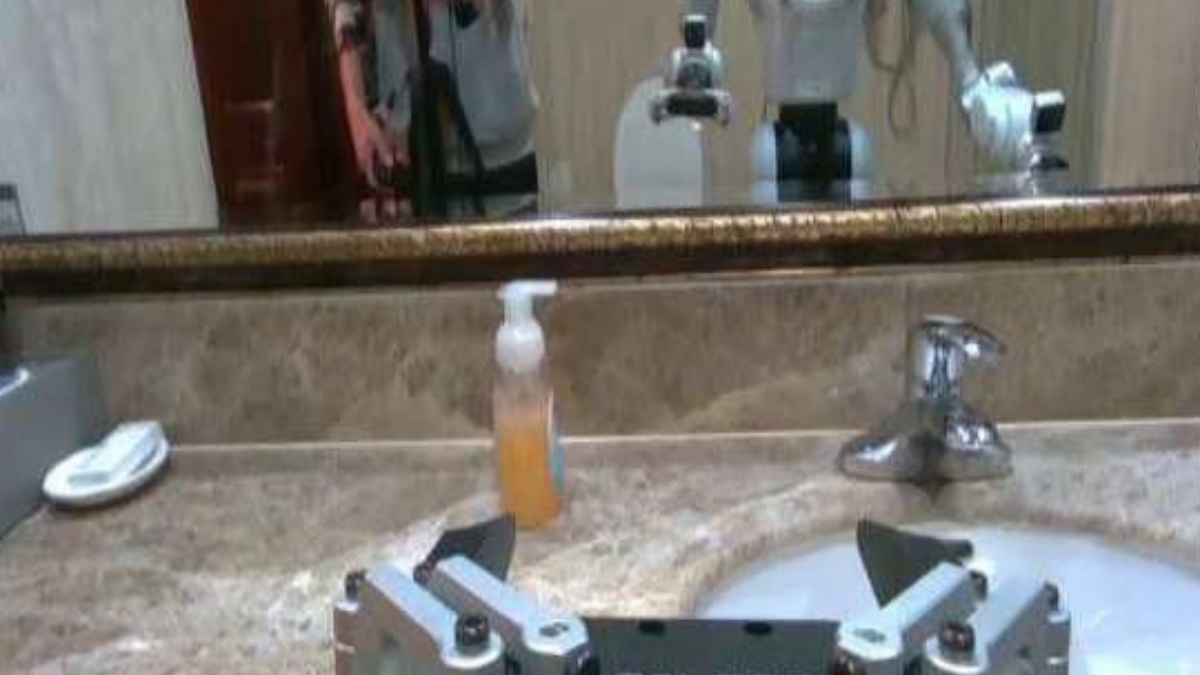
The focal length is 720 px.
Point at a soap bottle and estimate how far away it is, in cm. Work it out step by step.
Location: (532, 451)
Opposite edges: (493, 407), (551, 405)
Apparent size = √((551 - 493)² + (407 - 405)²) = 58 px
Physical size ≈ 4.9 cm
Distance = focal length × physical size / apparent size = 720 × 4.9 / 58 = 60.8 cm
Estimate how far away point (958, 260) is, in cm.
68.5
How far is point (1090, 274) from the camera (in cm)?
67.7
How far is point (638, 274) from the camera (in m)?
0.71
